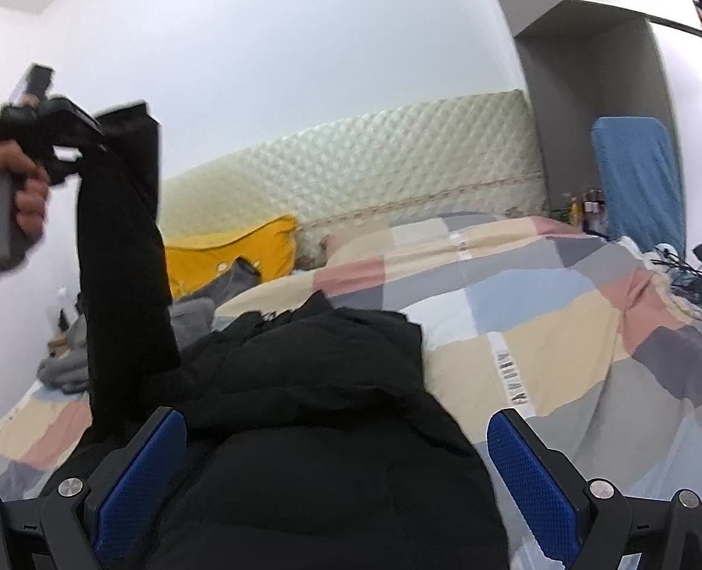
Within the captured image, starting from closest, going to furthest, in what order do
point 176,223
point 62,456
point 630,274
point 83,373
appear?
point 62,456 → point 630,274 → point 83,373 → point 176,223

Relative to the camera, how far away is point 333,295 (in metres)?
0.874

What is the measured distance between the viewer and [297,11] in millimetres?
1142

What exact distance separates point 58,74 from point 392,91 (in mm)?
1726

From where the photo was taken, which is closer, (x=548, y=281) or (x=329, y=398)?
(x=329, y=398)

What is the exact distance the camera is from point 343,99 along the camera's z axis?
4.074ft

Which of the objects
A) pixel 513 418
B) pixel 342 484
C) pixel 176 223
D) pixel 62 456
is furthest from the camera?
pixel 176 223

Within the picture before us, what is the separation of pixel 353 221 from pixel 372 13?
2.779 feet

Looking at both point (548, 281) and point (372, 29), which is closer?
point (548, 281)

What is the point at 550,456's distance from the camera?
7.8 cm

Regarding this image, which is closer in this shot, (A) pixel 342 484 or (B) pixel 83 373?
(A) pixel 342 484

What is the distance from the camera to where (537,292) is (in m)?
0.620

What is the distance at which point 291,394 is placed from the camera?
375mm

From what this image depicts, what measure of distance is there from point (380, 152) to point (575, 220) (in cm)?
75.5

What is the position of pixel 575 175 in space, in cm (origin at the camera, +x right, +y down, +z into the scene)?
(88.3, -43.8, 119.3)

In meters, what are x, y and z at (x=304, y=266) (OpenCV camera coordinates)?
(-0.169, -0.067, 1.336)

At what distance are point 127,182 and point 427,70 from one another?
48.10 inches

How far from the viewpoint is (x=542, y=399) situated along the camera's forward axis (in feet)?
1.227

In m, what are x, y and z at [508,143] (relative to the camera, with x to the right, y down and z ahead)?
(0.574, -0.516, 1.170)

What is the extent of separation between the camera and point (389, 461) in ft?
1.020

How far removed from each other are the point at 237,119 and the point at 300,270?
0.654 meters

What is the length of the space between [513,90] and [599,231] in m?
0.620

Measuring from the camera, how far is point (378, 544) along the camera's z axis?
8.32 inches
